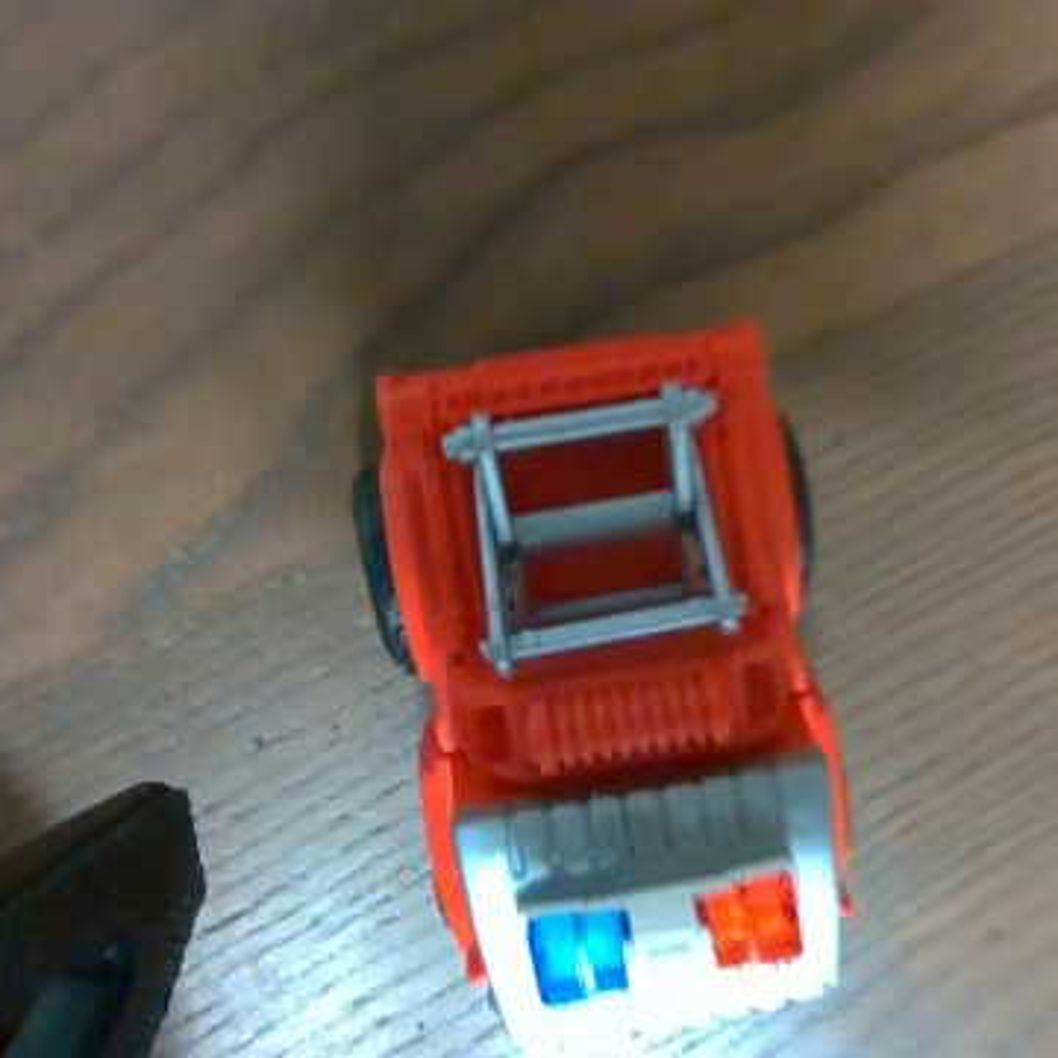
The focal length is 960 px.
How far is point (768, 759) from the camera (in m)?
0.102
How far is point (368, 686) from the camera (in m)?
0.162
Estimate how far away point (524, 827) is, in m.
0.098
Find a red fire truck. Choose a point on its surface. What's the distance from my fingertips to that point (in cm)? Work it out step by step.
Where the fingertips would meet: pixel (624, 875), depth ≈ 9.5 cm
Red fire truck: pixel (606, 736), depth ≈ 10.1 cm
Forward = object depth − fingertip depth = 10.1 − 9.5 = 0.6 cm
Right of the fingertips ≈ -0.2 cm
Down from the fingertips ≈ -1.3 cm
Straight-line distance = √(forward² + right² + down²) = √(0.6² + (-0.2)² + (-1.3)²) = 1.4 cm
